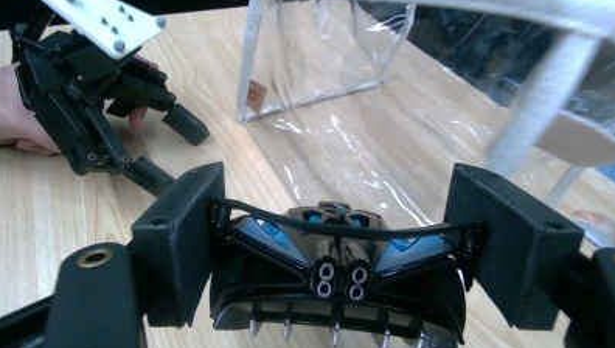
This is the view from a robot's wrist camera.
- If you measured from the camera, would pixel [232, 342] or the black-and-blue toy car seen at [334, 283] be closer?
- The black-and-blue toy car seen at [334, 283].
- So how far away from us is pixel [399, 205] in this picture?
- About 30.7 cm.
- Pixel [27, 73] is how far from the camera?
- About 22.4 cm.
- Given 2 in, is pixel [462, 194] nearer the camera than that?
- No.
